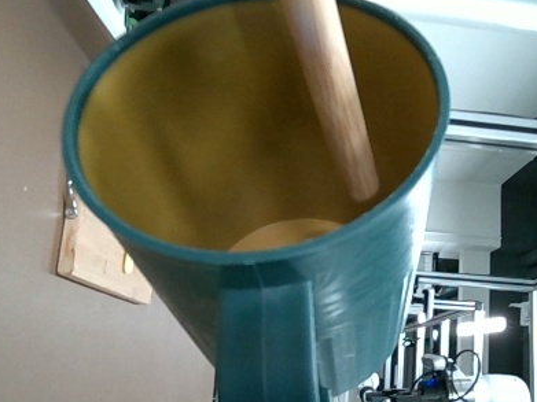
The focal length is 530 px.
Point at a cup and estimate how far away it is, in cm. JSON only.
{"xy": [197, 151], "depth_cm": 15.7}
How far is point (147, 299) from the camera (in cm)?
88.2
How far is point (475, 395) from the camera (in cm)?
110.7
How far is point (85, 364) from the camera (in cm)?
67.0
